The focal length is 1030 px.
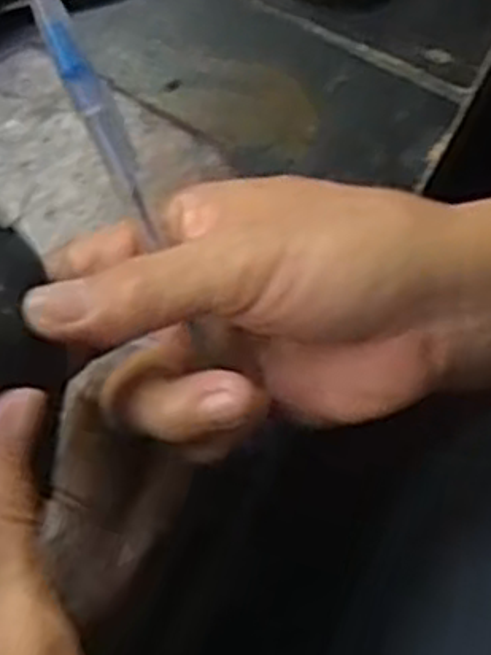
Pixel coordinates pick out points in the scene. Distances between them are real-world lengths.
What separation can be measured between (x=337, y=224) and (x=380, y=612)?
0.444ft

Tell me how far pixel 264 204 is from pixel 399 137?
15.1 cm

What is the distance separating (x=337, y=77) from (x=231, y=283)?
0.194m

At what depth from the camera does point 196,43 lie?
1.430 feet

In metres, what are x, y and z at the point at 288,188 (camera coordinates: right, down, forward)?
(0.012, -0.040, 0.292)

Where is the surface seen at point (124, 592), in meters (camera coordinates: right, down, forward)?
(-0.037, 0.080, 0.328)

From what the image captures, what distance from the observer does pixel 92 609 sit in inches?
12.73

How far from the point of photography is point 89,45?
0.427 m

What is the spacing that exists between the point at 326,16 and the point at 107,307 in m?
0.232

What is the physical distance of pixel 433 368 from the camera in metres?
0.292

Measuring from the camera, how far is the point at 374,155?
415 mm

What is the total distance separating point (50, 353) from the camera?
272 millimetres

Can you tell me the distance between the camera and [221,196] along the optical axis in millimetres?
297

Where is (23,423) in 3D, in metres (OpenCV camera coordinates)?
(-0.054, 0.023, 0.253)

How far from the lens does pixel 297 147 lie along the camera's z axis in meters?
0.415

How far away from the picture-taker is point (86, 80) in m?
0.278
